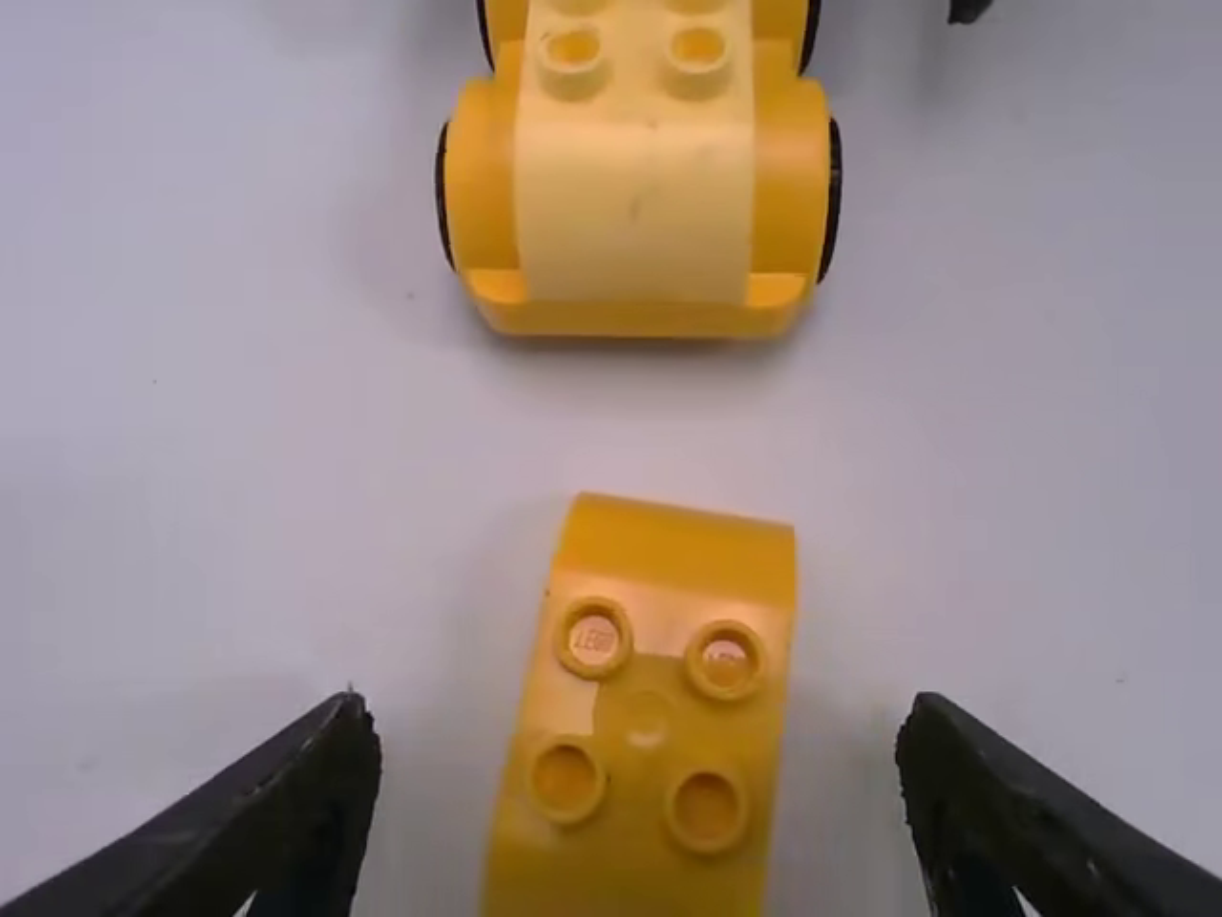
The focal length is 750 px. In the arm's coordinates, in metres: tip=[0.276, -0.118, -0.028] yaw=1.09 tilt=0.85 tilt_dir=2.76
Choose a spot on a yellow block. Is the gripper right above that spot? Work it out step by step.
Yellow block: at (638, 788)
Spot straight below the gripper: (631, 736)
Error right in the picture: about 0.002 m
Error up in the picture: about -0.006 m
Picture right, in the arm's axes = (cos(yaw), sin(yaw)) = (cos(1.09), sin(1.09)) = (0.462, 0.887)
Picture up, in the arm's axes = (-sin(yaw), cos(yaw)) = (-0.887, 0.462)
Move = error right * picture right + error up * picture up = 0.002 * (0.462, 0.887) + (-0.006) * (-0.887, 0.462) = (0.006, -0.001) m
New position = tip + move = (0.276, -0.118) + (0.006, -0.001) = (0.282, -0.119) m
Length of the move = sqrt(0.006^2 + (-0.001)^2) = 0.006 m
Lined up (within 0.02 m)? 0.006 < 0.02, so yes
